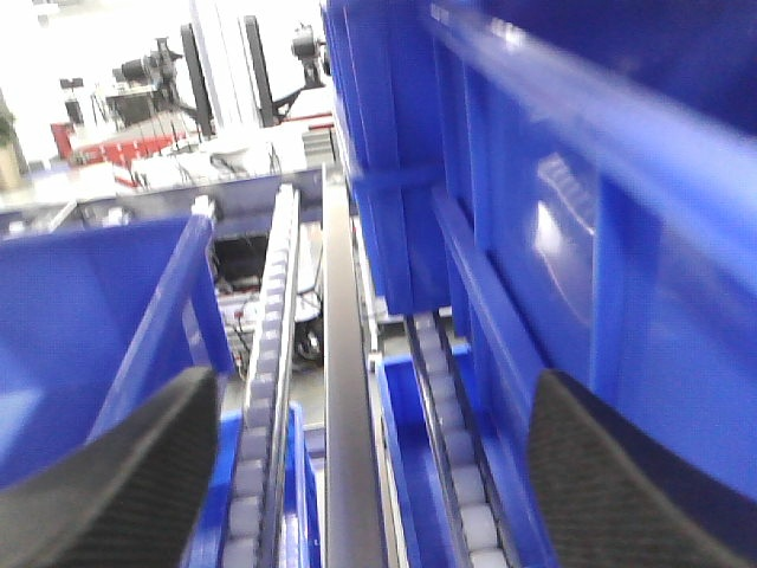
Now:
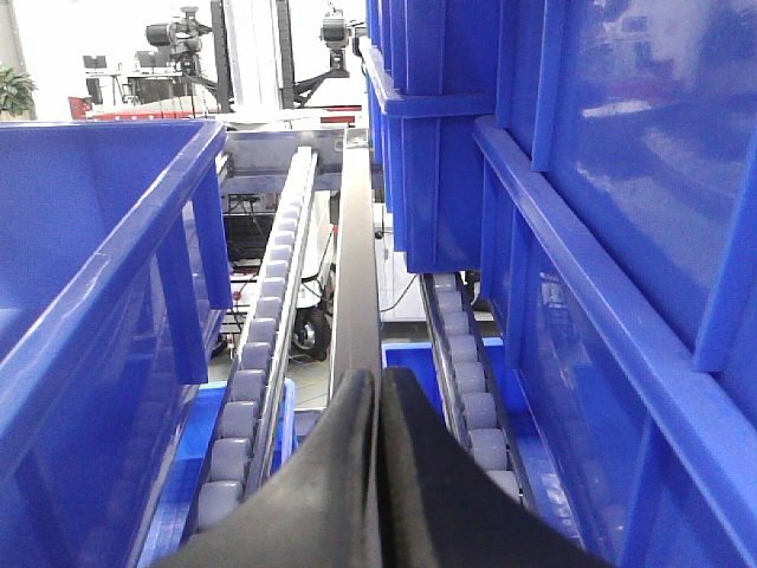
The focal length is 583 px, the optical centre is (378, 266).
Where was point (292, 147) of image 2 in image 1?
[275, 187]
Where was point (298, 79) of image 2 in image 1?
[275, 99]
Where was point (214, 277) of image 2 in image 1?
[216, 348]
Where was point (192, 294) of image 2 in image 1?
hidden
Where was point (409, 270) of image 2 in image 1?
[390, 314]
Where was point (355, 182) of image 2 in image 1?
[335, 225]
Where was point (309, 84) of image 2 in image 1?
[286, 100]
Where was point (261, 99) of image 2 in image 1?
[241, 119]
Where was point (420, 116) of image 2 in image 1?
[383, 188]
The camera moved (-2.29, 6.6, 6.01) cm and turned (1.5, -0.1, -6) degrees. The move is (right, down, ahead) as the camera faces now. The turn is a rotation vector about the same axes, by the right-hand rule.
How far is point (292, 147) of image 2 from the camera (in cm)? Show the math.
In image 1: (275, 187)
Lens distortion: small
With the camera's turn undone = (275, 187) rotated by (-1.5, 0.1, 6) degrees = (284, 192)
Parallax in y = 192 − 147 = 45 px
Pixels from centre = 192 − 266 = -74 px
Depth = (focal length × move down − pixels from centre × move ahead) ÷ parallax = (583 × 6.6 − (-74) × 6.01) ÷ 45 = (3847.8 − (-444.74)) ÷ 45 = 4292.54 ÷ 45 = 95.4 cm
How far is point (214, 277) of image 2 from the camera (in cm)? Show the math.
In image 1: (216, 348)
Lens distortion: small
With the camera's turn undone = (216, 348) rotated by (-1.5, 0.1, 6) degrees = (208, 346)
Parallax in y = 346 − 277 = 69 px
Pixels from centre = 346 − 266 = 80 px
Depth = (focal length × move down − pixels from centre × move ahead) ÷ parallax = (583 × 6.6 − 80 × 6.01) ÷ 69 = (3847.8 − 480.8) ÷ 69 = 3367 ÷ 69 = 48.8 cm
